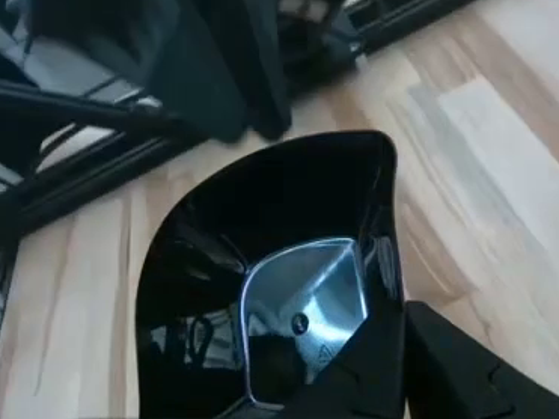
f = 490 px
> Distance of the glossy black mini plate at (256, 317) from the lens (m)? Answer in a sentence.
From the viewpoint of this photo, the glossy black mini plate at (256, 317) is 0.137 metres away.
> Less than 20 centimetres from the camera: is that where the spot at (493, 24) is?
no
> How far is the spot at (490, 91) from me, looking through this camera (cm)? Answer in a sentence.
The spot at (490, 91) lies at roughly 38.3 centimetres from the camera.
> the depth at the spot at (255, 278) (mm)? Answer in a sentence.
The camera sees the spot at (255, 278) at a depth of 140 millimetres.
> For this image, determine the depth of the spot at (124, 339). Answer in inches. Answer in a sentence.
Measured from the camera, the spot at (124, 339) is 16.0 inches away.
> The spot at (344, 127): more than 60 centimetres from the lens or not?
no
